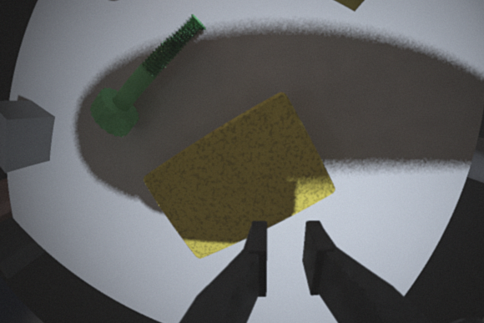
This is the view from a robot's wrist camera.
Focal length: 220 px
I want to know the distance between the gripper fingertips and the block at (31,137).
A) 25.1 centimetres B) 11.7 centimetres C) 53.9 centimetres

A

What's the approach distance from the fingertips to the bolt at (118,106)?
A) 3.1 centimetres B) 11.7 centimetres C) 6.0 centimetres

A

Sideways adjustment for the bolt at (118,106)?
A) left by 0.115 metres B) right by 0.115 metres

A

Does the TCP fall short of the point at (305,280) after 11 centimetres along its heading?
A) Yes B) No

B

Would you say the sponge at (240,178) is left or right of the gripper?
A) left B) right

A

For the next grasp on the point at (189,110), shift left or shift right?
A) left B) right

A

